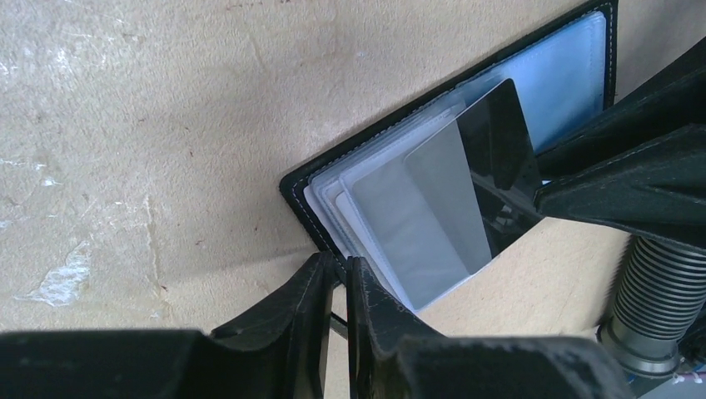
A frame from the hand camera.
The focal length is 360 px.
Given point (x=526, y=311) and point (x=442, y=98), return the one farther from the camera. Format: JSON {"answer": "point (x=526, y=311)"}
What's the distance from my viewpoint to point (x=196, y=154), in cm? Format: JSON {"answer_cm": 12.2}
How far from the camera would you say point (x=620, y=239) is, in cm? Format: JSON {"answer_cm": 25.7}
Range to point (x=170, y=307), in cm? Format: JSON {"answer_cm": 14.7}
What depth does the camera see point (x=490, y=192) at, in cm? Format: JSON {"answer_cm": 16.5}
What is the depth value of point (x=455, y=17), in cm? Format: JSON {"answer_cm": 13.3}
